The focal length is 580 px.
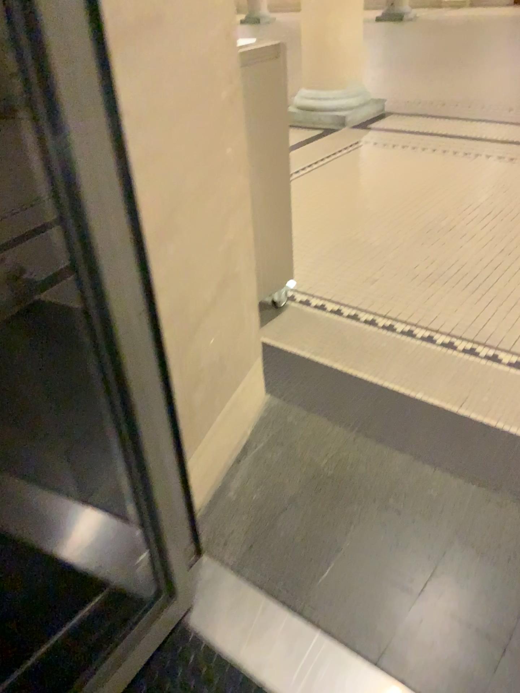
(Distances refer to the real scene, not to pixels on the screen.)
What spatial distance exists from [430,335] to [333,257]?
31.6 inches

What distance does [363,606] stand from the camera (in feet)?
4.27

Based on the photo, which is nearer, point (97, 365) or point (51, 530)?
point (97, 365)

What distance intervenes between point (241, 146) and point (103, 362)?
0.81 meters

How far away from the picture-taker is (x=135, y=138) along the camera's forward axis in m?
1.00

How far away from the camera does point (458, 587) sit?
51.9 inches

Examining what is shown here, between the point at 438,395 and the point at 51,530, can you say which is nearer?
the point at 51,530

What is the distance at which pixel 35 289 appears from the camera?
0.88 m

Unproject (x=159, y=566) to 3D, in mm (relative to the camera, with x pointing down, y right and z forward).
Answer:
(467, -204, 1186)

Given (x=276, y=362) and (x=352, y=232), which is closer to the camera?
(x=276, y=362)

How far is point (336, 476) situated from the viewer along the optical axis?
1.64 meters

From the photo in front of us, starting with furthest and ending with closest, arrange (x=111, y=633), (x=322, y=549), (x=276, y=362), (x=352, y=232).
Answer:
1. (x=352, y=232)
2. (x=276, y=362)
3. (x=322, y=549)
4. (x=111, y=633)

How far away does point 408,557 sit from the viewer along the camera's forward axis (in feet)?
4.58

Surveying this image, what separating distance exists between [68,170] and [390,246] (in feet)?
7.76

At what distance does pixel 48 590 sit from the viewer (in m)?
1.16

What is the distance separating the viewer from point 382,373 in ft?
6.69

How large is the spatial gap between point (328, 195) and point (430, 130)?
75.4 inches

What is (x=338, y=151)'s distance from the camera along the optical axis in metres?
4.41

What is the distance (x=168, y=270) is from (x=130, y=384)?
1.06 feet

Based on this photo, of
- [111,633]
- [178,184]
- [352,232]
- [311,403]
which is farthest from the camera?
[352,232]

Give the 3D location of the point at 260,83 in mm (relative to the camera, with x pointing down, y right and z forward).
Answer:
(-847, 4, 1914)

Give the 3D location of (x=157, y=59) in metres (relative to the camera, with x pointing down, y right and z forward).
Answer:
(-0.51, -0.19, 1.05)

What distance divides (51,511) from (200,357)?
524 mm
